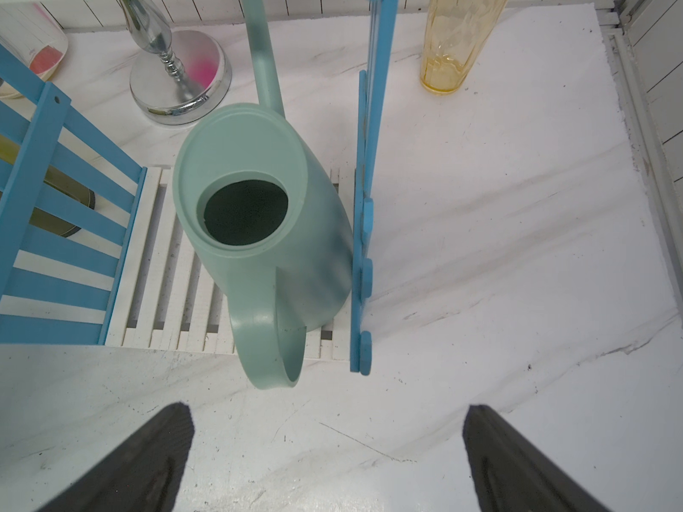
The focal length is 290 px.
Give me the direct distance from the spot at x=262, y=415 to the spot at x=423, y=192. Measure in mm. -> About 304 millimetres
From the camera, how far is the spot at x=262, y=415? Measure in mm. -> About 300 millimetres
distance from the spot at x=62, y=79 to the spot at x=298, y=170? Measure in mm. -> About 561 millimetres
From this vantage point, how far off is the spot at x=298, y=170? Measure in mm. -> About 161 millimetres
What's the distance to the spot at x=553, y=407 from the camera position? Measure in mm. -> About 294 millimetres
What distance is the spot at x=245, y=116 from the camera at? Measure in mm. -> About 166 millimetres
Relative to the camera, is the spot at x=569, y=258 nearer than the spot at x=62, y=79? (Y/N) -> Y
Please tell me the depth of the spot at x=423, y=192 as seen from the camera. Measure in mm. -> About 363 millimetres
